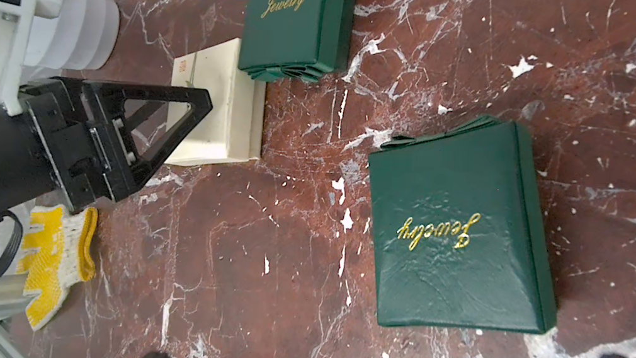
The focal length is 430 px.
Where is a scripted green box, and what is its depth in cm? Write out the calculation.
Position in the image: (458, 224)
Edges: (373, 232), (543, 222)
Apparent size = √((543 - 373)² + (232 - 222)²) = 170 px
Physical size ≈ 8.5 cm
Distance from the camera = focal length · physical size / apparent size = 430 · 8.5 / 170 = 21.5 cm
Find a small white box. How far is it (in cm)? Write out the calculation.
Position in the image: (223, 140)
Edges: (212, 163), (221, 44)
Apparent size = √((221 - 212)² + (163 - 44)²) = 119 px
Physical size ≈ 8.9 cm
Distance from the camera = focal length · physical size / apparent size = 430 · 8.9 / 119 = 32.2 cm
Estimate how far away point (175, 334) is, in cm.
37.6
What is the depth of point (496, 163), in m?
0.20
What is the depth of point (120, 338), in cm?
42.7
